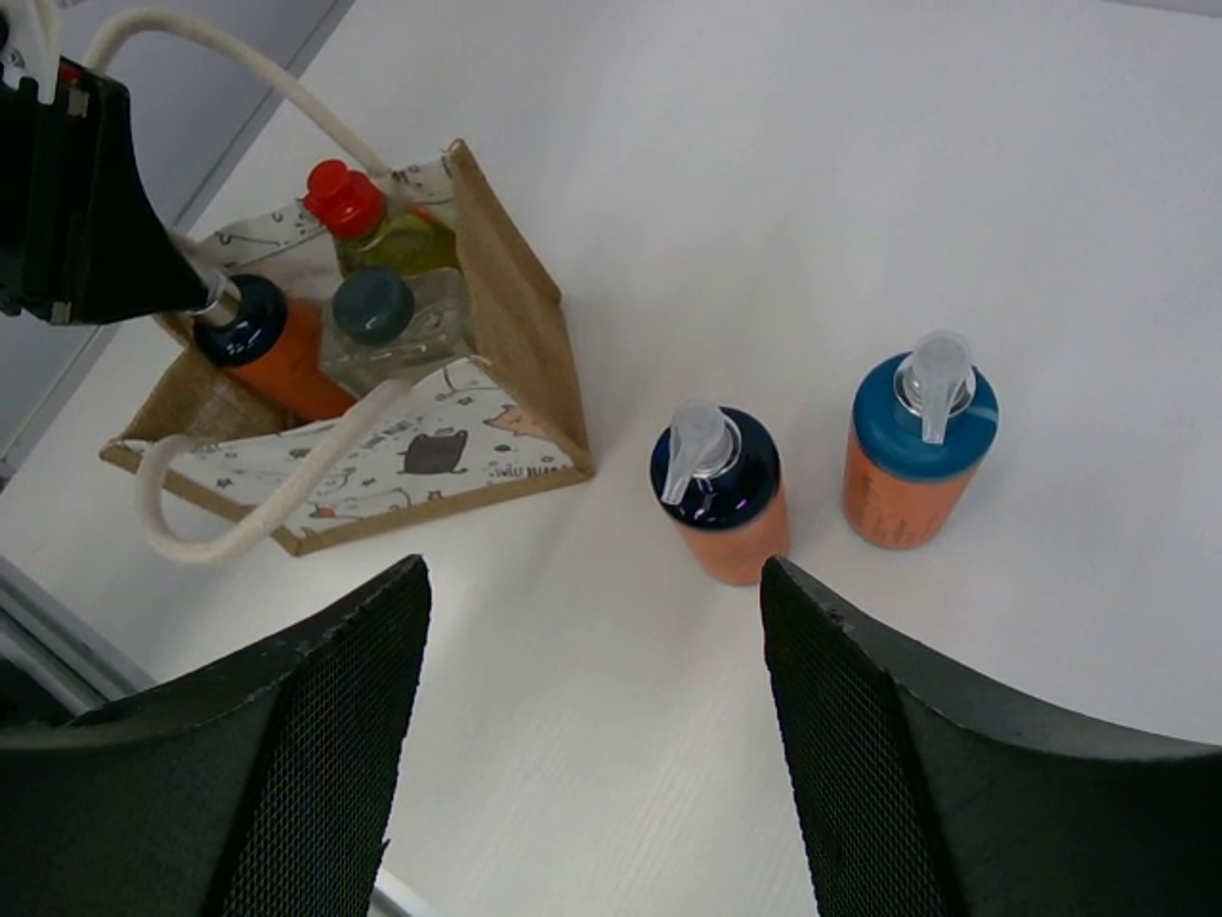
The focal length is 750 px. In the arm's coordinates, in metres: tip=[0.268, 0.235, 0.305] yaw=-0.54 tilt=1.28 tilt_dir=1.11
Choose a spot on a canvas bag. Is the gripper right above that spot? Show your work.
Canvas bag: at (489, 430)
Where the gripper would land: (728, 698)
Offset right in the image ≈ -0.119 m
Offset up in the image ≈ 0.140 m
Image right, in the arm's axes = (cos(yaw), sin(yaw)) = (cos(-0.54), sin(-0.54)) = (0.858, -0.514)
Image up, in the arm's axes = (-sin(yaw), cos(yaw)) = (0.514, 0.858)
Move = offset right × image right + offset up × image up = -0.119 × (0.858, -0.514) + 0.140 × (0.514, 0.858) = (-0.030, 0.181) m
New position = tip + move = (0.268, 0.235) + (-0.030, 0.181) = (0.238, 0.416) m
Length of the move = √((-0.030)² + 0.181²) = 0.183 m
Lined up (within 0.02 m)? 0.183 ≥ 0.02, so no
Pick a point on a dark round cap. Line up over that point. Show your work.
Dark round cap: at (375, 304)
Where the gripper would land: (728, 698)
Offset right in the image ≈ -0.131 m
Offset up in the image ≈ 0.155 m
Image right, in the arm's axes = (cos(yaw), sin(yaw)) = (cos(-0.54), sin(-0.54)) = (0.858, -0.514)
Image up, in the arm's axes = (-sin(yaw), cos(yaw)) = (0.514, 0.858)
Move = offset right × image right + offset up × image up = -0.131 × (0.858, -0.514) + 0.155 × (0.514, 0.858) = (-0.033, 0.200) m
New position = tip + move = (0.268, 0.235) + (-0.033, 0.200) = (0.235, 0.435) m
Length of the move = √((-0.033)² + 0.200²) = 0.203 m
Lined up before moving (within 0.02 m)? 0.203 ≥ 0.02, so no
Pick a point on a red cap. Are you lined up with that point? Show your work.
Red cap: at (346, 201)
Where the gripper would land: (728, 698)
Offset right in the image ≈ -0.142 m
Offset up in the image ≈ 0.200 m
Image right, in the arm's axes = (cos(yaw), sin(yaw)) = (cos(-0.54), sin(-0.54)) = (0.858, -0.514)
Image up, in the arm's axes = (-sin(yaw), cos(yaw)) = (0.514, 0.858)
Move = offset right × image right + offset up × image up = -0.142 × (0.858, -0.514) + 0.200 × (0.514, 0.858) = (-0.019, 0.245) m
New position = tip + move = (0.268, 0.235) + (-0.019, 0.245) = (0.249, 0.480) m
Length of the move = √((-0.019)² + 0.245²) = 0.246 m
Lined up (within 0.02 m)? 0.246 ≥ 0.02, so no
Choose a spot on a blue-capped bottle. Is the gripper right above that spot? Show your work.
Blue-capped bottle: at (913, 469)
Where the gripper would land: (728, 698)
Offset right in the image ≈ 0.090 m
Offset up in the image ≈ 0.074 m
Image right, in the arm's axes = (cos(yaw), sin(yaw)) = (cos(-0.54), sin(-0.54)) = (0.858, -0.514)
Image up, in the arm's axes = (-sin(yaw), cos(yaw)) = (0.514, 0.858)
Move = offset right × image right + offset up × image up = 0.090 × (0.858, -0.514) + 0.074 × (0.514, 0.858) = (0.115, 0.017) m
New position = tip + move = (0.268, 0.235) + (0.115, 0.017) = (0.383, 0.252) m
Length of the move = √(0.115² + 0.017²) = 0.116 m
Lined up (within 0.02 m)? 0.116 ≥ 0.02, so no
